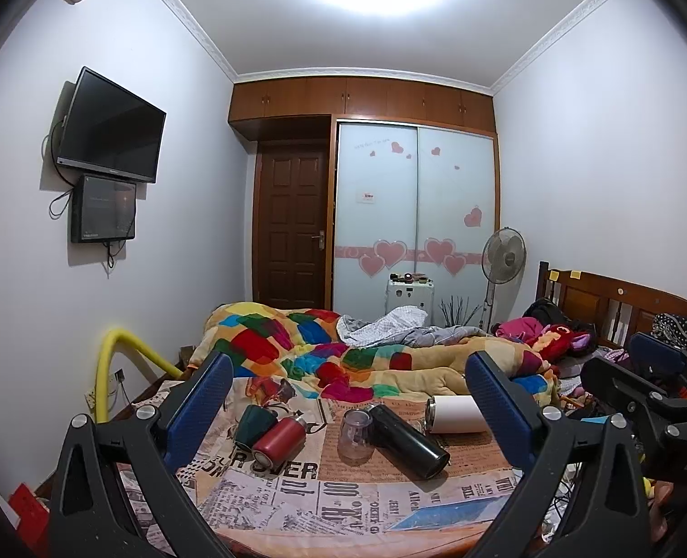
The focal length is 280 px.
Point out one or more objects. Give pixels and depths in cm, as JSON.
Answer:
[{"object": "table", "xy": [303, 503], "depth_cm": 34.5}]

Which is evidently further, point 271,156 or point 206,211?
point 271,156

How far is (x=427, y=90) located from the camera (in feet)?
6.927

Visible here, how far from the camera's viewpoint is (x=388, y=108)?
2.162m

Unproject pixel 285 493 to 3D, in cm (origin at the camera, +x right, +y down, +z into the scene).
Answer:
(-10.1, 36.6, 36.4)

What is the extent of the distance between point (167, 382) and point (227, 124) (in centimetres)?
237.7

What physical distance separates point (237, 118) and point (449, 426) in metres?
2.807

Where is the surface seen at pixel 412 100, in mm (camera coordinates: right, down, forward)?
(630, -1645, 2138)

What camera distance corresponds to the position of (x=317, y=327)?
1.287 metres

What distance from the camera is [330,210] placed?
7.691 ft

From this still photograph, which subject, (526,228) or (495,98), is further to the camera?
(495,98)

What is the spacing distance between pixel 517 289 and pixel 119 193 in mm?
2777

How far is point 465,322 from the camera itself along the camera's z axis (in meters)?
2.381

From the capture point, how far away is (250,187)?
9.682 ft

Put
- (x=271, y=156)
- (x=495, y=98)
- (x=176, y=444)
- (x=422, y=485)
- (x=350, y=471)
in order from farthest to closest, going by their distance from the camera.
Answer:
1. (x=271, y=156)
2. (x=495, y=98)
3. (x=350, y=471)
4. (x=422, y=485)
5. (x=176, y=444)

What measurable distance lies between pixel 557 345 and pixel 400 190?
5.913ft

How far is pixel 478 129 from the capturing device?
215.3cm

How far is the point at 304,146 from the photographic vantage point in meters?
2.864
